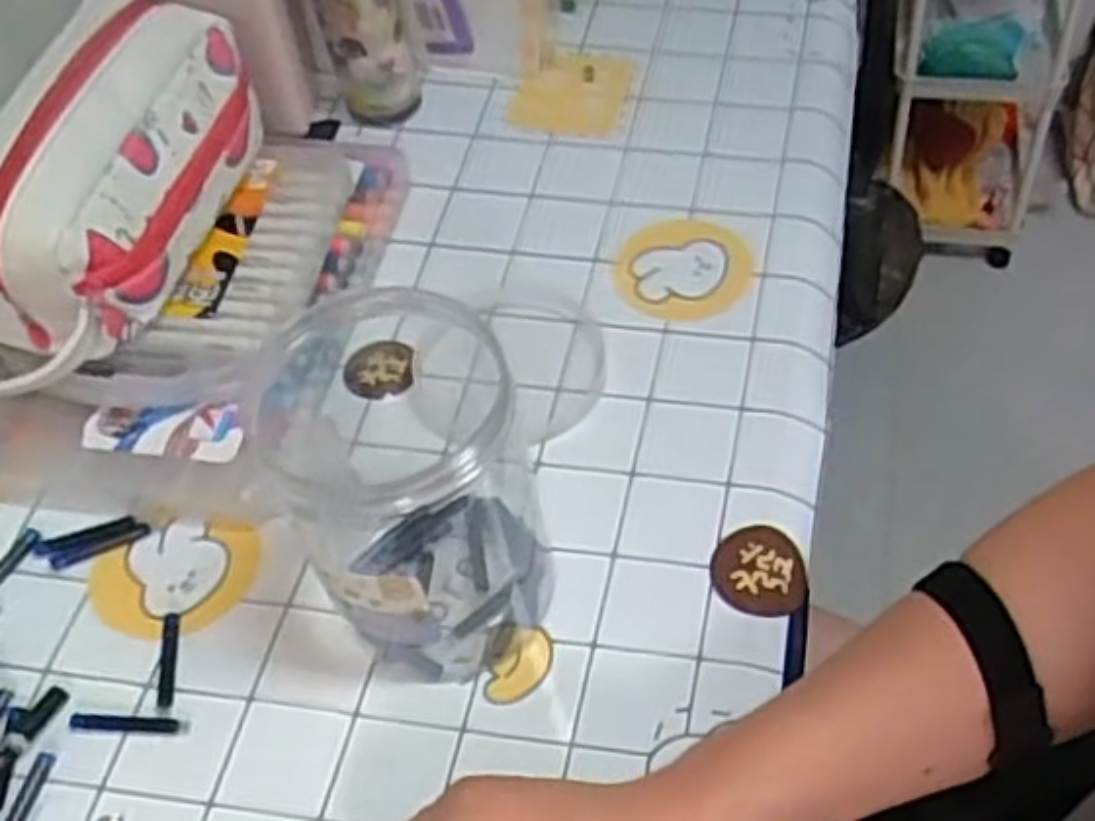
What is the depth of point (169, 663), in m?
0.521
